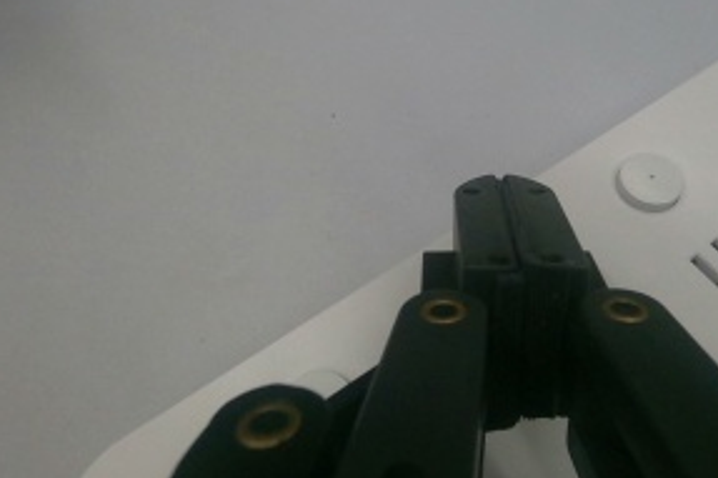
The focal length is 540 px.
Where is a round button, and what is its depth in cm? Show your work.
Pixel: (649, 173)
Edge pixels: (627, 160), (672, 204)
Size in pixels = √((672 - 627)² + (204 - 160)²) = 63 px
Physical size ≈ 1.4 cm
Distance = focal length × physical size / size in pixels = 540 × 1.4 / 63 = 12.0 cm
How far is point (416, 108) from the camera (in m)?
0.177
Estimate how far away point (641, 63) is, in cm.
18.6
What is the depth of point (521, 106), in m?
0.177
